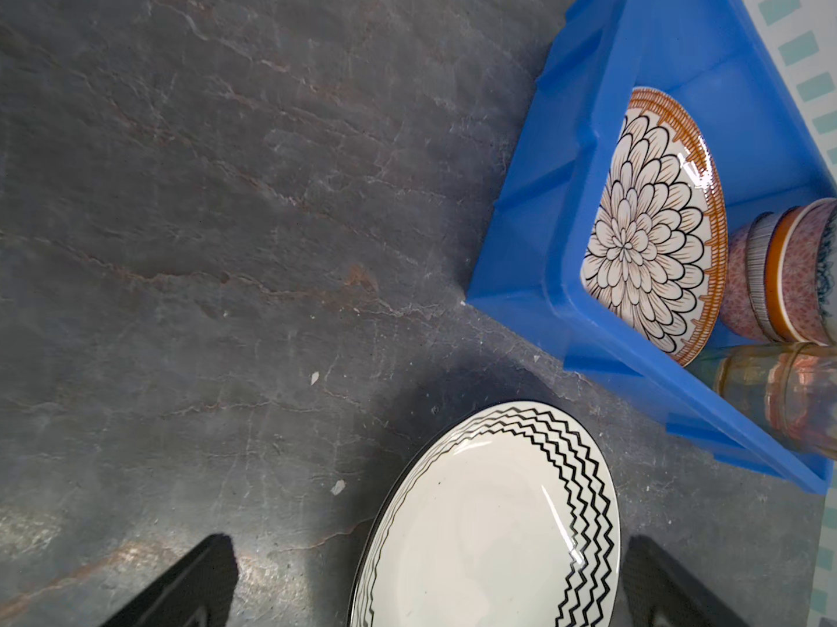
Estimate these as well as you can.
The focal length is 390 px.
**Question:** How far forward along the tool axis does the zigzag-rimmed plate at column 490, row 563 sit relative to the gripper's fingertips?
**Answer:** approximately 4.2 inches

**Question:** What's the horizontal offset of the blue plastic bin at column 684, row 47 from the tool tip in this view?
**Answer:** 7.5 inches right

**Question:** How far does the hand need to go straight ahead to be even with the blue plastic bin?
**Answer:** approximately 10.8 inches

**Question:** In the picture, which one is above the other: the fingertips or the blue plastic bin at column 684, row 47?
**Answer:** the blue plastic bin at column 684, row 47

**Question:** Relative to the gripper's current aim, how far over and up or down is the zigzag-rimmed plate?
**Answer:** 1.8 inches right, 6.0 inches down

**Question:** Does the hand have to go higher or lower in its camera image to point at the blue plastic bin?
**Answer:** up

